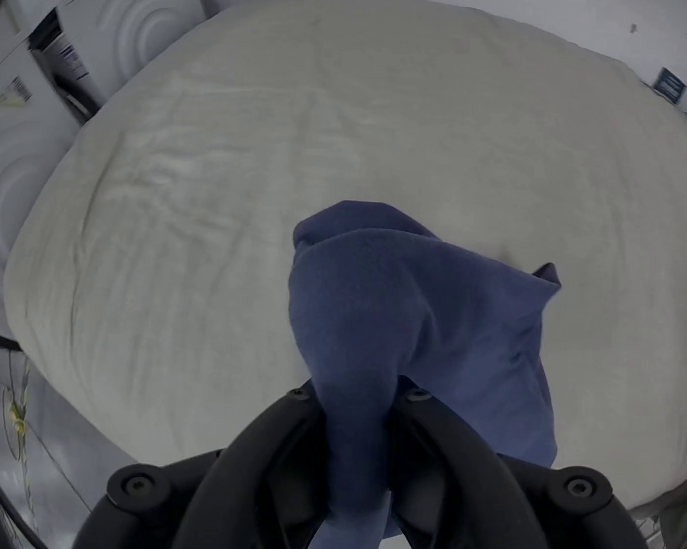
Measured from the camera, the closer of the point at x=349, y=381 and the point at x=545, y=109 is the point at x=349, y=381.
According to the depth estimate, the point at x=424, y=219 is 24cm from the camera.
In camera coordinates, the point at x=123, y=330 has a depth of 22cm.
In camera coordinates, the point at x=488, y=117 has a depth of 29cm.
